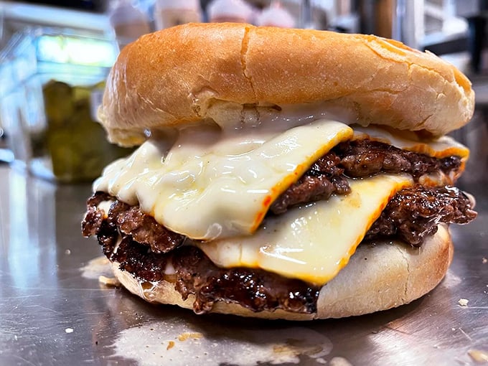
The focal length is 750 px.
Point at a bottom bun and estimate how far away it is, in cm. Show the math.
Position in the image: (348, 288)
Opposite edges: (130, 291), (448, 265)
Span in the image = sqrt((448 - 130)**2 + (291 - 265)**2) = 319 px
True span ~ 9.9 cm
Depth = focal length * true span / span in the image = 750 * 9.9 / 319 = 23.3 cm
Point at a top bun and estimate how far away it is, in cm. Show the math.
Position in the image: (277, 80)
Opposite edges: (110, 77), (469, 83)
Span in the image = sqrt((469 - 110)**2 + (83 - 77)**2) = 359 px
True span ~ 11.1 cm
Depth = focal length * true span / span in the image = 750 * 11.1 / 359 = 23.2 cm
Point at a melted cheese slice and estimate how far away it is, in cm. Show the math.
Position in the image: (219, 176)
Opposite edges: (96, 189), (350, 137)
Span in the image = sqrt((350 - 96)**2 + (189 - 137)**2) = 259 px
True span ~ 7.7 cm
Depth = focal length * true span / span in the image = 750 * 7.7 / 259 = 22.3 cm
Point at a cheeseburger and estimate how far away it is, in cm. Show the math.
Position in the image: (280, 170)
Opposite edges: (105, 170), (461, 170)
Span in the image = 461 - 105 = 356 px
True span ~ 10.9 cm
Depth = focal length * true span / span in the image = 750 * 10.9 / 356 = 23.0 cm
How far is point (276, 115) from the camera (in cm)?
23.2
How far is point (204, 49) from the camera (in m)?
0.226
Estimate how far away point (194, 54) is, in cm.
22.7
